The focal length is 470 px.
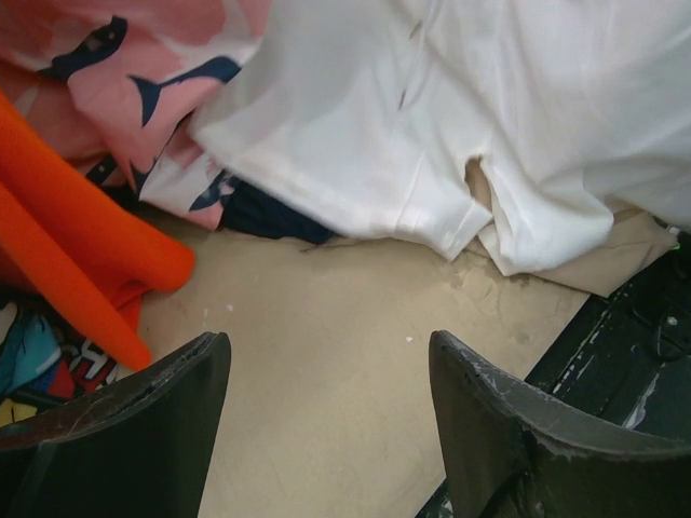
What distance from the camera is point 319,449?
1.194 ft

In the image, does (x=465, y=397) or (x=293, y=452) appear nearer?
(x=465, y=397)

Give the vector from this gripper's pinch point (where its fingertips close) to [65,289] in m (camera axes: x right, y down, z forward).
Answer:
(-0.163, -0.008, 0.132)

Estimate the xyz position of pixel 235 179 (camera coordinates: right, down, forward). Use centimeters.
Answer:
(-10.2, -7.4, 43.4)

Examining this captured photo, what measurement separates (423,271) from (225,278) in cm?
19.2

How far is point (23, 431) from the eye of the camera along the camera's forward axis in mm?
71

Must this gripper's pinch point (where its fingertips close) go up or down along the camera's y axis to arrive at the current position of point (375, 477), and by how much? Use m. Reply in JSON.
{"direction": "down", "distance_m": 0.143}

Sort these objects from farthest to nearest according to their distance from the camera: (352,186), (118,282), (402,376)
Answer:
(352,186)
(402,376)
(118,282)

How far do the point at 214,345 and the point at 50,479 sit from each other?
0.070 meters

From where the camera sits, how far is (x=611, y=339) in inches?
16.98

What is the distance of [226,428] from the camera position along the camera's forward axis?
1.204ft

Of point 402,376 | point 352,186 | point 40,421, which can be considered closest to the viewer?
point 40,421

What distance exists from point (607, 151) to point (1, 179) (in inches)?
16.60

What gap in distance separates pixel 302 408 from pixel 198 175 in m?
0.220

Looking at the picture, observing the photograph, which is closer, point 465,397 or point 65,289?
point 465,397

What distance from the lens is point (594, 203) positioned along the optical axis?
424mm

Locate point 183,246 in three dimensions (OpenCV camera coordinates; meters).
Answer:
(-0.146, -0.011, 0.420)

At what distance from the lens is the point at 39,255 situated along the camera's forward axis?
255mm

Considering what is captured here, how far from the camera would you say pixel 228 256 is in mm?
452

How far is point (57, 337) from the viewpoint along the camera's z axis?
35.7cm

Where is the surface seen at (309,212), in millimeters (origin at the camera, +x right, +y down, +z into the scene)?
(-33, -44, 434)

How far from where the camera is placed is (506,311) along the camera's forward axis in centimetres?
44.4

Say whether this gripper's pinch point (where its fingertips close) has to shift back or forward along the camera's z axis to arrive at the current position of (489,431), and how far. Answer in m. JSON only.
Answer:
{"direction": "back", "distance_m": 0.063}

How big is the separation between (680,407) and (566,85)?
0.294 m

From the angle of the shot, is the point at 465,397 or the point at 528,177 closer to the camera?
the point at 465,397

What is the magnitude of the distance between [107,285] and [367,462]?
24.0 centimetres

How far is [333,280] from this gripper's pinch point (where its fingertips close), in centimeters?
30.0
